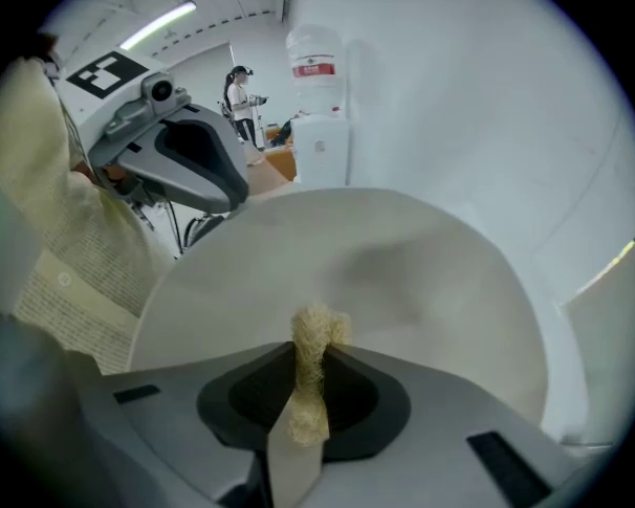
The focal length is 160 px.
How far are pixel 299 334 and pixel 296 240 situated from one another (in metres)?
0.095

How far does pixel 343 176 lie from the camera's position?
0.928 metres

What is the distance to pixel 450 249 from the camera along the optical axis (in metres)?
0.135

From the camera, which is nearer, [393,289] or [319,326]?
[319,326]

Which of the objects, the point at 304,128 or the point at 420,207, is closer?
the point at 420,207

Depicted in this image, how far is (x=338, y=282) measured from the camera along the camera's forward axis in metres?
0.175

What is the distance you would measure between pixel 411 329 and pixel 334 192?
0.163m

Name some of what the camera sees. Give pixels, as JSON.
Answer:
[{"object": "water bottle", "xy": [315, 58]}]

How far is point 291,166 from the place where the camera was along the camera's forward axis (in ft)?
4.181

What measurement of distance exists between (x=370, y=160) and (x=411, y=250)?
2.270 feet

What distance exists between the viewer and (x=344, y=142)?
0.766 m

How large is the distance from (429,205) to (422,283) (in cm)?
8.3

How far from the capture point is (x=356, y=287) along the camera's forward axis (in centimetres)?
17.2

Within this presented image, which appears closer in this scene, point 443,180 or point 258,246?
point 258,246

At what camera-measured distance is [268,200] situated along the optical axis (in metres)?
0.145

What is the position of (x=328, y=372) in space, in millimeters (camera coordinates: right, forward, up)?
(7, 83, -72)

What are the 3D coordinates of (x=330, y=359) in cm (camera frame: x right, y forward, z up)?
(0.8, 8.4, -6.3)

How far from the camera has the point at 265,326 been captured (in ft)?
0.488
